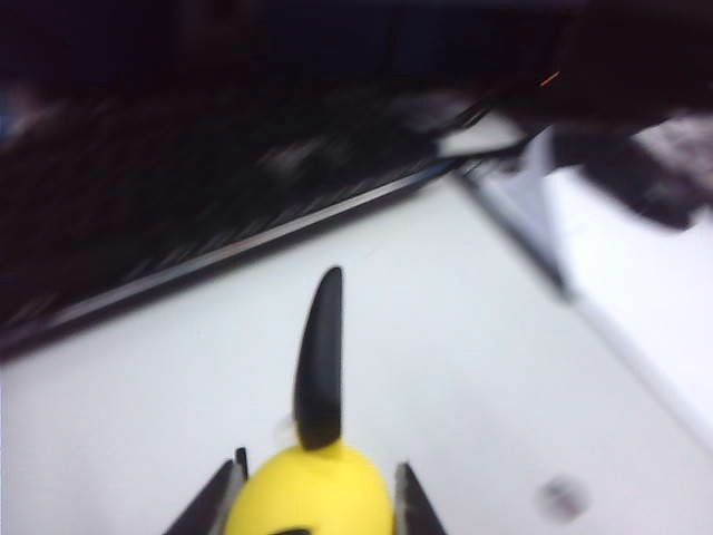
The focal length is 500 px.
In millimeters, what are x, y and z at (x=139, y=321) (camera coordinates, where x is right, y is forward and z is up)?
(-118, 265, -27)

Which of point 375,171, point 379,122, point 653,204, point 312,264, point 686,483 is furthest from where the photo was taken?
point 653,204

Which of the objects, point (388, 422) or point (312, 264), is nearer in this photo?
point (388, 422)

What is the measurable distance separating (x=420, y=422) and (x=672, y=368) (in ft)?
0.56

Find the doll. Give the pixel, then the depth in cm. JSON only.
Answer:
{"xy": [314, 490], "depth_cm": 8.0}

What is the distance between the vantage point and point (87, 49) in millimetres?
351

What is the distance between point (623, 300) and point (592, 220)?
0.10 m

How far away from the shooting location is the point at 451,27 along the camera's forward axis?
51.6 centimetres

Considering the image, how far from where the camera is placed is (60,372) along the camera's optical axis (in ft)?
0.77

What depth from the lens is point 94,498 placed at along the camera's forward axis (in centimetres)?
19.6

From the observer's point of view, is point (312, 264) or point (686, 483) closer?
point (686, 483)

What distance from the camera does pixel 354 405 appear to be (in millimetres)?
249

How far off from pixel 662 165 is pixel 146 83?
1.430 ft

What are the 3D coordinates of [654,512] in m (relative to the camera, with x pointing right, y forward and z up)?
(0.133, 0.233, -0.112)

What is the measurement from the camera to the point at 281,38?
41.9cm

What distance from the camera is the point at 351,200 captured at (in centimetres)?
33.7

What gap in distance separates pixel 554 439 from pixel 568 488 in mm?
25

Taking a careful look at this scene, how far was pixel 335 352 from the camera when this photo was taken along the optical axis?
8.5 cm
